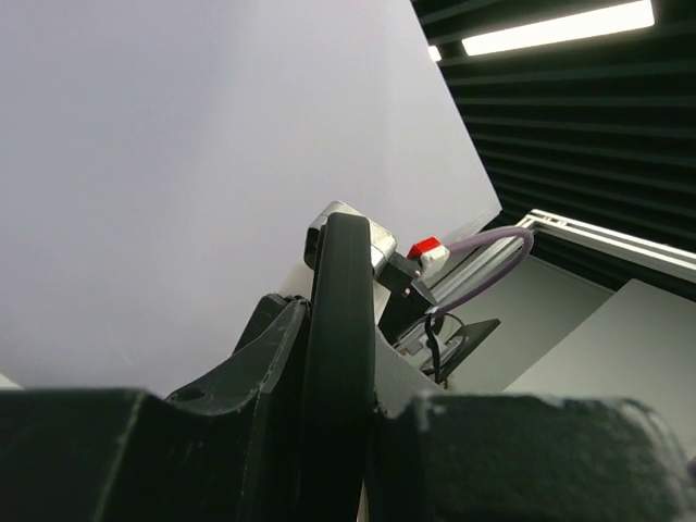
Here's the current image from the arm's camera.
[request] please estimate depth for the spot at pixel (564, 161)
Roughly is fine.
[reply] Roughly 261 centimeters.
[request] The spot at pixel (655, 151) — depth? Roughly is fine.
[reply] Roughly 204 centimeters.
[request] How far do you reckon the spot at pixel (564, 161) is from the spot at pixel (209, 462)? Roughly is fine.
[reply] Roughly 299 centimeters.
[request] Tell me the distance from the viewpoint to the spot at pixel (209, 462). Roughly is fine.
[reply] Roughly 3 centimeters.
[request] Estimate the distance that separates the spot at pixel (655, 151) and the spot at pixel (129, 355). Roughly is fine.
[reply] Roughly 238 centimeters.
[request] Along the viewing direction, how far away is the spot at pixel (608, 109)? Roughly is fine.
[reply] Roughly 209 centimeters.
